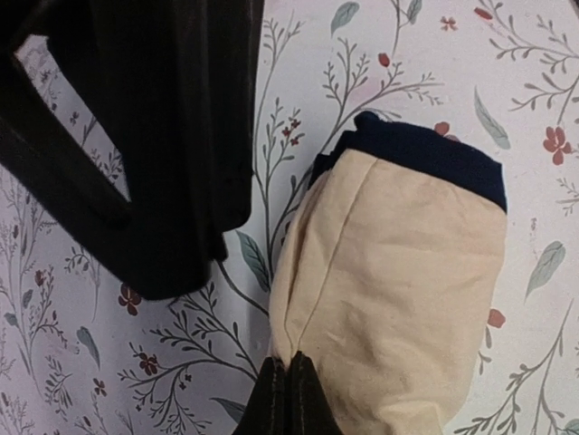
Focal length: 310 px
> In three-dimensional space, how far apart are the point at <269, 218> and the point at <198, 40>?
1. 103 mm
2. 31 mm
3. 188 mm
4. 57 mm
1. 103 mm
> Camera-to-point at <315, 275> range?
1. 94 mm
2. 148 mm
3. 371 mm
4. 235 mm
1. 94 mm
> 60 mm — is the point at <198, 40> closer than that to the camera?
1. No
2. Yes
2. Yes
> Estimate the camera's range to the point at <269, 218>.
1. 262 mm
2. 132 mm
2. 132 mm
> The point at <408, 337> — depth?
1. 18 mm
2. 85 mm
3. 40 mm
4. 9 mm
2. 85 mm
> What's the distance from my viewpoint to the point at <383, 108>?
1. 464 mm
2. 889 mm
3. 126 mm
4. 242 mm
3. 126 mm
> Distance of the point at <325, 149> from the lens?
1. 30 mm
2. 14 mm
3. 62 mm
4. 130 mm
4. 130 mm
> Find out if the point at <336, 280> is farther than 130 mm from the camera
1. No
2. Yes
1. No
